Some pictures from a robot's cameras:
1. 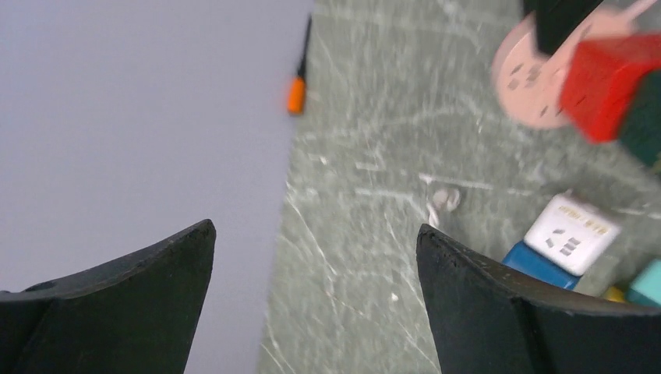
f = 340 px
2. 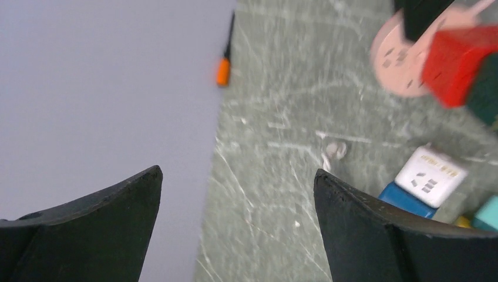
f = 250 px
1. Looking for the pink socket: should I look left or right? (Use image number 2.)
right
